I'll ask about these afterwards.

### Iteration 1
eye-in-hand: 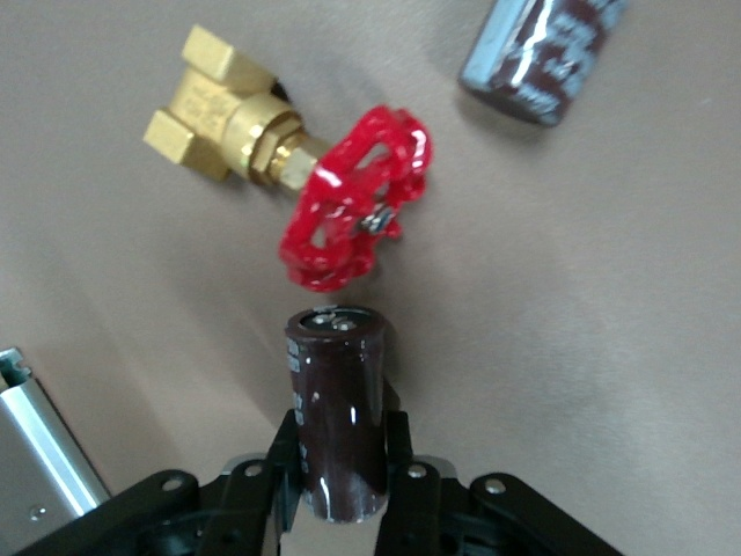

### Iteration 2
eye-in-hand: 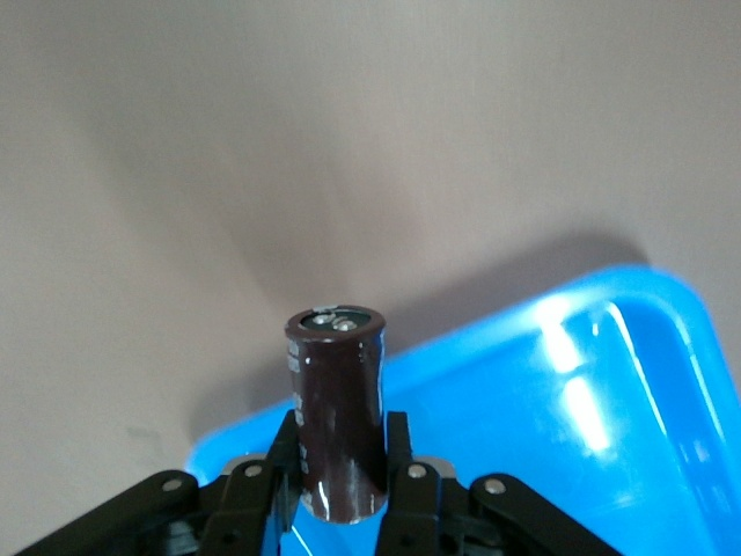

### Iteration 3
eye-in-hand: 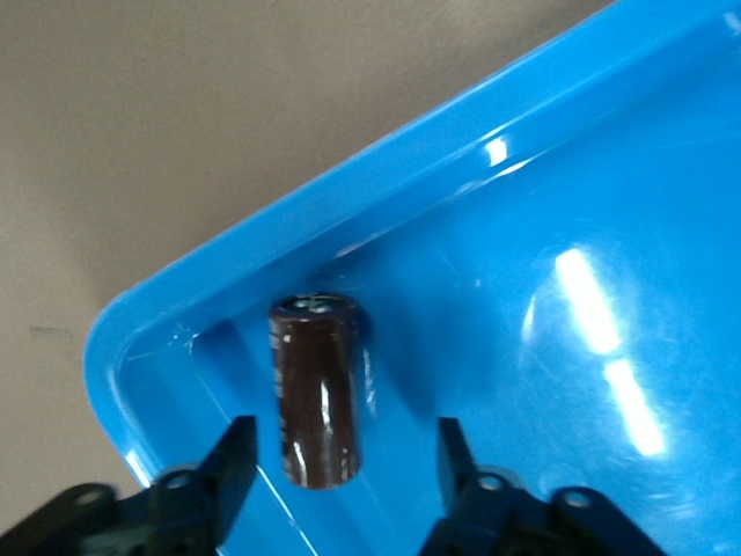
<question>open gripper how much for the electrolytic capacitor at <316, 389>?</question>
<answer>approximately 23 millimetres</answer>
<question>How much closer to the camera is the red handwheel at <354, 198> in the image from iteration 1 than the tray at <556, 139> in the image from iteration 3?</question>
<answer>38 millimetres</answer>
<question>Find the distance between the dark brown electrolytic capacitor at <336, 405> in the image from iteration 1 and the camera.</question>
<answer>approximately 124 millimetres</answer>
